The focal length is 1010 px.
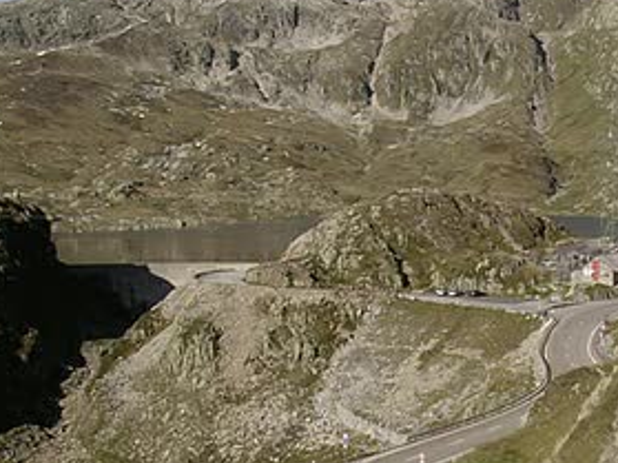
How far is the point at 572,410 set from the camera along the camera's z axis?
6448cm

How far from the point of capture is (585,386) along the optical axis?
2771 inches

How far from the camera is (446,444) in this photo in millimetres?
77058

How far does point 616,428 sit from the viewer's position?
168 feet

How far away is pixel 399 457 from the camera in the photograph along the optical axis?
2973 inches

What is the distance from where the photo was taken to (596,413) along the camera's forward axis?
54.3m

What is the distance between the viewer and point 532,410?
76126 millimetres

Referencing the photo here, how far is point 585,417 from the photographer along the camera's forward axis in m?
54.9

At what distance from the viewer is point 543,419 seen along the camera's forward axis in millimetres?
69765
